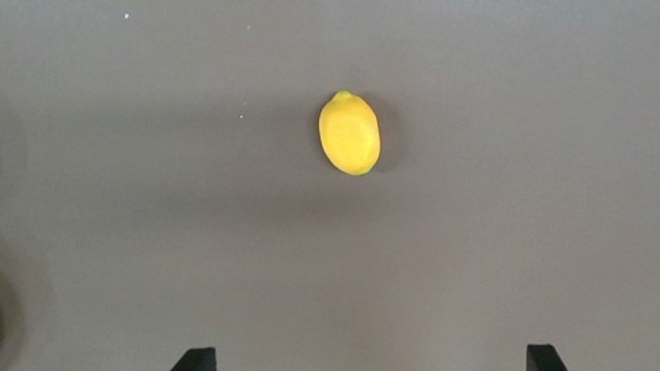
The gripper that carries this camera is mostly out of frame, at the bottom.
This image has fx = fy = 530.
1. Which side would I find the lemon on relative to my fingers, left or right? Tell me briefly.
The lemon is positioned to the gripper's left.
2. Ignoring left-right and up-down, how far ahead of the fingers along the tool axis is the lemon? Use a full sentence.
In the gripper's forward direction, the gap from the tips to the lemon measures 382 mm.
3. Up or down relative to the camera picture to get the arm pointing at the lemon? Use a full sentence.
In my own camera frame, to point at the lemon I have to go up.
